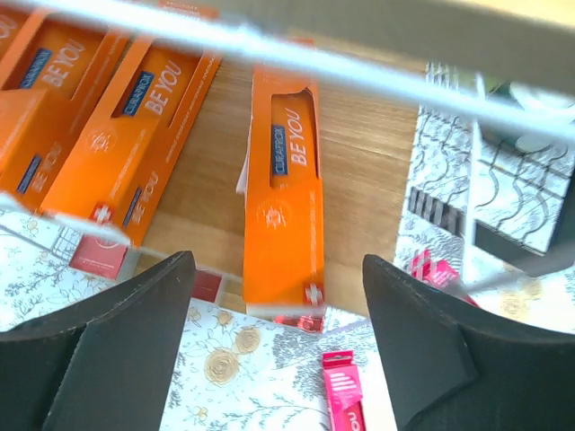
Prompt: How long is a straight line from the fingertips to the orange toothpaste box at column 282, row 175? In centimeters, please.
Response: 4.5cm

Prompt: How far must the end effector move forward until its tips are level with the pink box at column 340, row 370? In centimeters, please.
Response: 3.4cm

Prompt: Is the pink box at column 340, row 370 left or right of the robot hand?
Response: right

